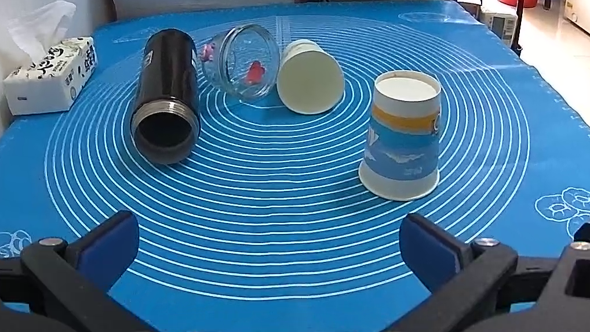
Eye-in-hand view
<question>Is the tissue box at (46, 87) closer to the image's right edge than to its left edge?</question>
<answer>no</answer>
<question>Should the operator aim the camera further right or left to push the white paper cup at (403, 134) out of the frame sooner?</question>
<answer>left</answer>
